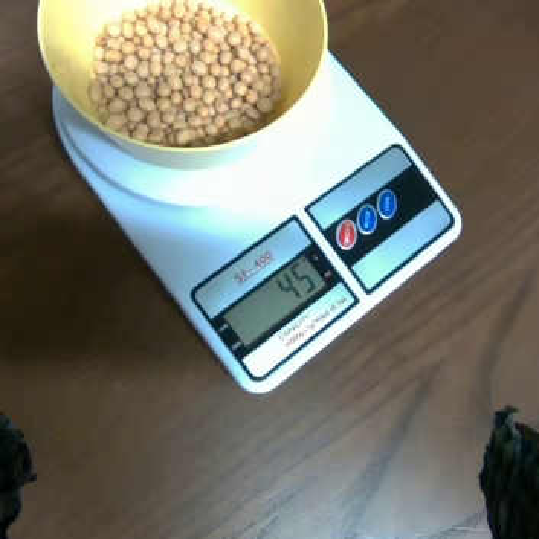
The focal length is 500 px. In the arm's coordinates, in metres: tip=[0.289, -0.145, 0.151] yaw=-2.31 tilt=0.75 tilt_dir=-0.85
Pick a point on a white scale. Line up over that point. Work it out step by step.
White scale: pixel (284, 235)
Spot straight below the gripper: (227, 432)
Gap right in the image ≈ 0.026 m
Gap up in the image ≈ 0.095 m
Image right, in the arm's axes = (cos(yaw), sin(yaw)) = (cos(-2.31), sin(-2.31)) = (-0.674, -0.739)
Image up, in the arm's axes = (-sin(yaw), cos(yaw)) = (0.739, -0.674)
Move = gap right · image right + gap up · image up = 0.026 · (-0.674, -0.739) + 0.095 · (0.739, -0.674) = (0.053, -0.083) m
Goal = tip + move = (0.289, -0.145) + (0.053, -0.083) = (0.342, -0.228) m
Length of the move = √(0.053² + (-0.083)²) = 0.098 m
Lined up to begin with (within 0.02 m)? 0.098 ≥ 0.02, so no
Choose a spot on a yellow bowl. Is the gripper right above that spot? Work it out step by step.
Yellow bowl: pixel (71, 69)
Spot straight below the gripper: (227, 432)
Gap right in the image ≈ -0.072 m
Gap up in the image ≈ 0.148 m
Image right, in the arm's axes = (cos(yaw), sin(yaw)) = (cos(-2.31), sin(-2.31)) = (-0.674, -0.739)
Image up, in the arm's axes = (-sin(yaw), cos(yaw)) = (0.739, -0.674)
Move = gap right · image right + gap up · image up = -0.072 · (-0.674, -0.739) + 0.148 · (0.739, -0.674) = (0.158, -0.047) m
Goal = tip + move = (0.289, -0.145) + (0.158, -0.047) = (0.447, -0.192) m
Length of the move = √(0.158² + (-0.047)²) = 0.165 m
Lined up (within 0.02 m)? 0.165 ≥ 0.02, so no
